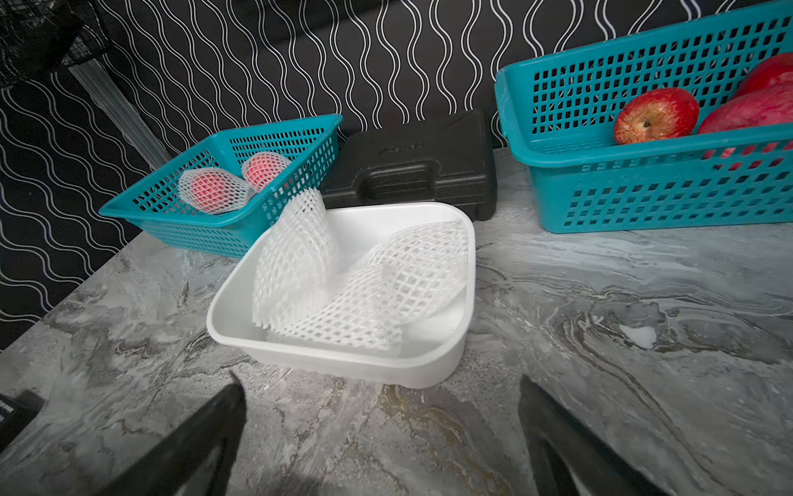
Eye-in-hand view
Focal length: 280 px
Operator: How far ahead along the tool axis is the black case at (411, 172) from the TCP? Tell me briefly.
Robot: Something like 29.6 cm.
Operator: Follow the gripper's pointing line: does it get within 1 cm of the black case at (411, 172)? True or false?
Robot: False.
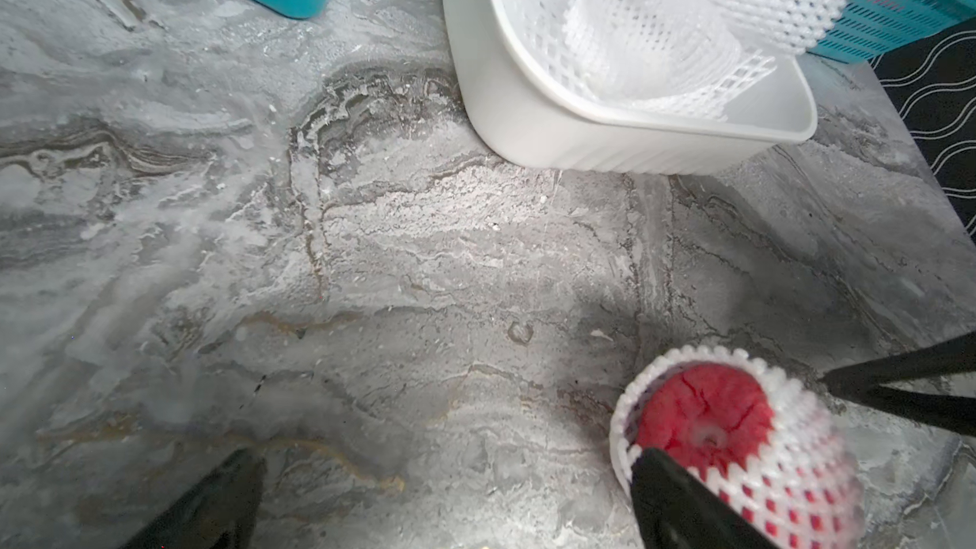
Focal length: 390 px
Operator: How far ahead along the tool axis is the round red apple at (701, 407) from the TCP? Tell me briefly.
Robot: Something like 4.6 cm.
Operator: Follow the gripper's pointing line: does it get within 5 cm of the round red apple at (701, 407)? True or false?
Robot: False.
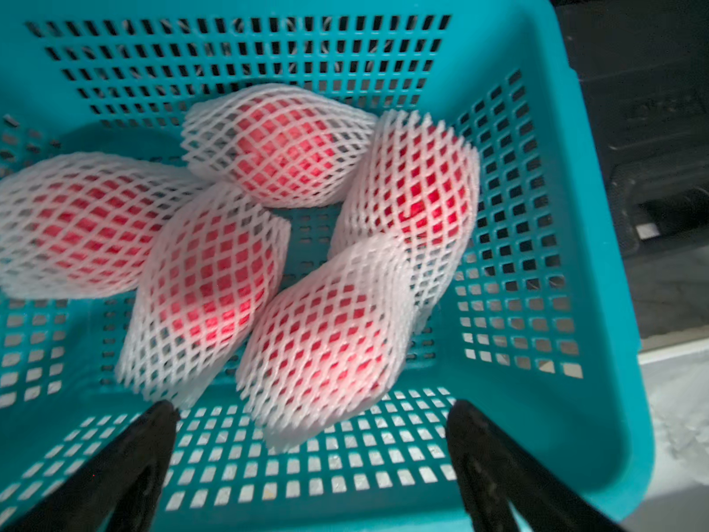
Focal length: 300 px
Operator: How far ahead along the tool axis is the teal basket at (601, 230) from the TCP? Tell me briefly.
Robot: Something like 7.2 cm.
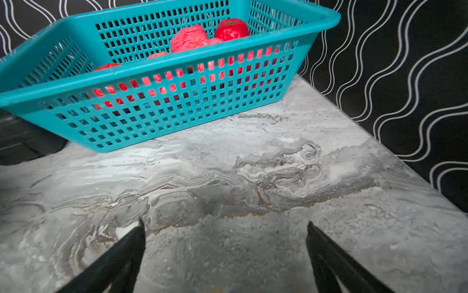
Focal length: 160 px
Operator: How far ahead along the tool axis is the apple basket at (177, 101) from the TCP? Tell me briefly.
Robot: Something like 12.9 cm.
